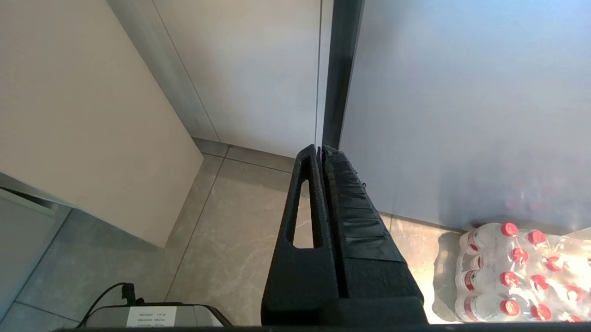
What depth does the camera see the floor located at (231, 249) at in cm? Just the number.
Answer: 87
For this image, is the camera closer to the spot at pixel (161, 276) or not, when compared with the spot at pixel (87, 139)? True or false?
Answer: False
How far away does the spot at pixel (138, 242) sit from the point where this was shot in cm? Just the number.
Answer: 89
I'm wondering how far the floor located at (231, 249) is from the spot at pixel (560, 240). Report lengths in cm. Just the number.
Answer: 83
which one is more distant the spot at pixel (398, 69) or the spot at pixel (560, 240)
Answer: spot at pixel (560, 240)
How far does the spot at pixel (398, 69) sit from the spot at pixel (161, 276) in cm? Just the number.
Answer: 83
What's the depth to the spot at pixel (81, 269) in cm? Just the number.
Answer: 87
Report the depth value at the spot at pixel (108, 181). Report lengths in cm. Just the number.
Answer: 55
